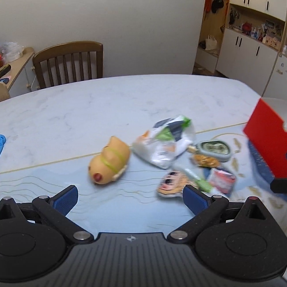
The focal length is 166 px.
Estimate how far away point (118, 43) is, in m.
0.975
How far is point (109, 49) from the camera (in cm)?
99.0
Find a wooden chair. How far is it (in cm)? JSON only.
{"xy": [69, 49], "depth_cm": 84.5}
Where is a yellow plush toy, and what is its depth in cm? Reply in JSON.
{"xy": [109, 160], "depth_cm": 23.4}
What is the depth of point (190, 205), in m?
0.119
